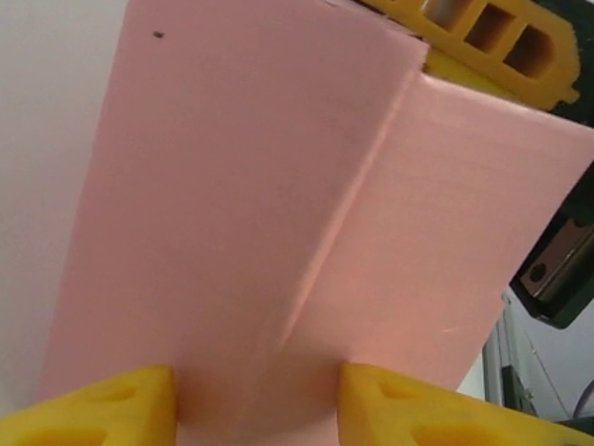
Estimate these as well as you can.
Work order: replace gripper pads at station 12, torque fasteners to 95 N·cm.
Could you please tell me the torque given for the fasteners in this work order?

The fasteners should be torqued to 95 N·cm.

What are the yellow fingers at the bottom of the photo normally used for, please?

Gripping and holding objects

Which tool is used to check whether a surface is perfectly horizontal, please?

A spirit level

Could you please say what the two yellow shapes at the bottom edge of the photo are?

They are the fingers of the gripper.

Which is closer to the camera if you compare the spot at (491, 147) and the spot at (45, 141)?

the spot at (491, 147)

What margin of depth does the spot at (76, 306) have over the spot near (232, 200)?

around 0.03 m

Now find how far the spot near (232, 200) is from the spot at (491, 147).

around 0.04 m

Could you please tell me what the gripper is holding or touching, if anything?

A pink, flat-sided object

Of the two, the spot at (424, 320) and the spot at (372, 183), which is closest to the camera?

the spot at (372, 183)

